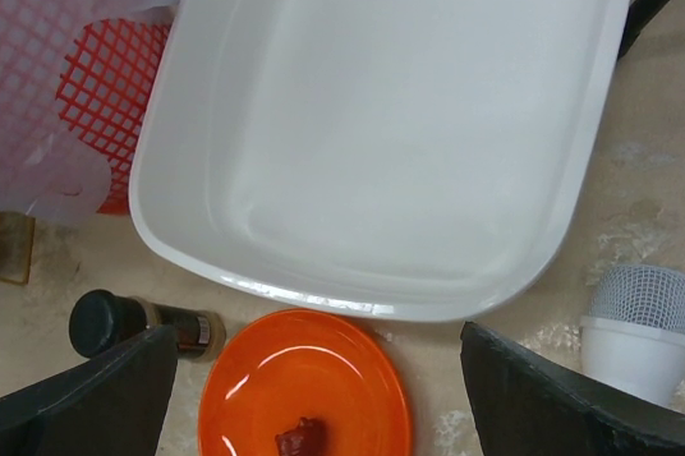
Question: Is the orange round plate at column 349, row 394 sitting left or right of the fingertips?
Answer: right

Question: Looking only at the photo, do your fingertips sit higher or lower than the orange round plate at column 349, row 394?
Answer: In the photo, the fingertips appear higher than the orange round plate at column 349, row 394.

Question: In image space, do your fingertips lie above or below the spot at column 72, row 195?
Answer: In the photo, the fingertips are below the spot at column 72, row 195.

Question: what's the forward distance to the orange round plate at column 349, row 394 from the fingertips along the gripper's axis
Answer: Around 6.2cm forward.

